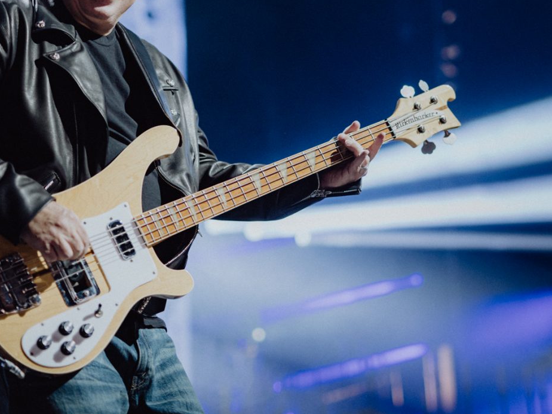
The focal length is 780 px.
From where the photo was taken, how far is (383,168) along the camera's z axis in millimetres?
6272

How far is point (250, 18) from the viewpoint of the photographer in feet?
19.4

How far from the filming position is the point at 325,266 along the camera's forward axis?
19.8 ft

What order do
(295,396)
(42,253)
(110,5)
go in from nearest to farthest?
(42,253) < (110,5) < (295,396)

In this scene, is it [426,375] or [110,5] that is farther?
[426,375]

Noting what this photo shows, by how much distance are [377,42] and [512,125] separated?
1.28 meters

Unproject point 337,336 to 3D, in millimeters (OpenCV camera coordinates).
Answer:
(487, 1013, 6209)

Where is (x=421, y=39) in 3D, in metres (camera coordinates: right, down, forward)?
(1.19, -1.37, 6.30)

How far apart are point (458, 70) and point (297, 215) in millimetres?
1815

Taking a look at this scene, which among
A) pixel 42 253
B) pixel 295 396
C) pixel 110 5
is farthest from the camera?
pixel 295 396

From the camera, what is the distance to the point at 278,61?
6.03 metres

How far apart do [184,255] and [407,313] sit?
14.0 ft

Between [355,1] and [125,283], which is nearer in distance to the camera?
[125,283]

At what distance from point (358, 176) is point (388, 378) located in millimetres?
4067

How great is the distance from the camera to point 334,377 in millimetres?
6127

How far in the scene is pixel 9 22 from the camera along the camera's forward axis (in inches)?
83.2

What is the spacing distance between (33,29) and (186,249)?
0.72 metres

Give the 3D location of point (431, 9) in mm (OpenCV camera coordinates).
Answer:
(1283, -1639, 6356)

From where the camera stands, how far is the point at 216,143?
5603 millimetres

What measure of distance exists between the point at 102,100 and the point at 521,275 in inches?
180

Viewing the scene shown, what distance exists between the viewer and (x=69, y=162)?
2.12 m

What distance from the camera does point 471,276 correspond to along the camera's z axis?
20.5 ft

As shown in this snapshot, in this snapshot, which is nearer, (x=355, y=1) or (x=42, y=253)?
(x=42, y=253)
